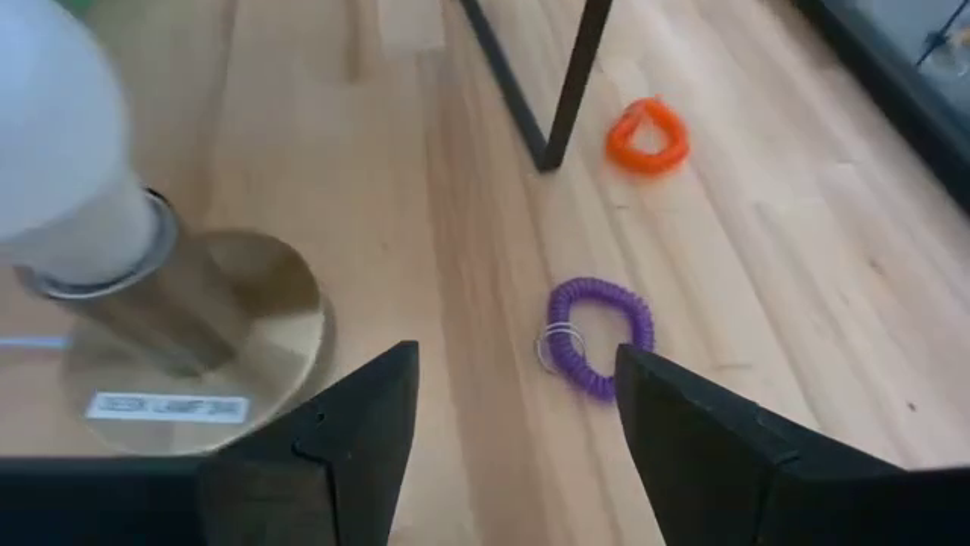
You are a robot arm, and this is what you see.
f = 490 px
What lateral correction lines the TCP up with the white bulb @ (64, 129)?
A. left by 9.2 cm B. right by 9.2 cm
A

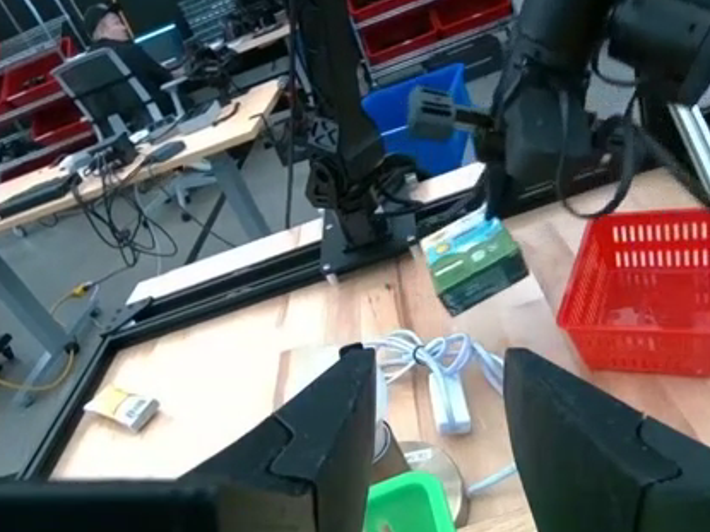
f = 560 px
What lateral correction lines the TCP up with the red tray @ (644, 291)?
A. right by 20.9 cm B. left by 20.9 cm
A

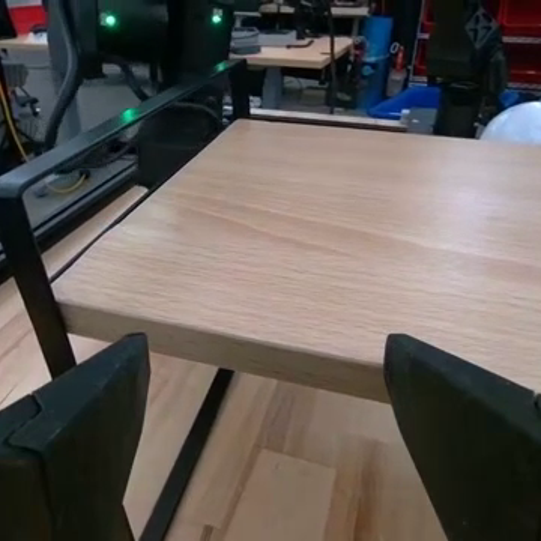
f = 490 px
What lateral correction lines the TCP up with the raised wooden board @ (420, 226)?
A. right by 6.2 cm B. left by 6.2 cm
A

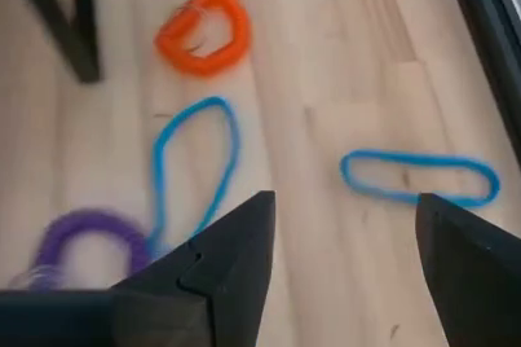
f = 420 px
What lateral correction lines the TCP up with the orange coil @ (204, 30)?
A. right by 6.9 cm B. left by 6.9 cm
B

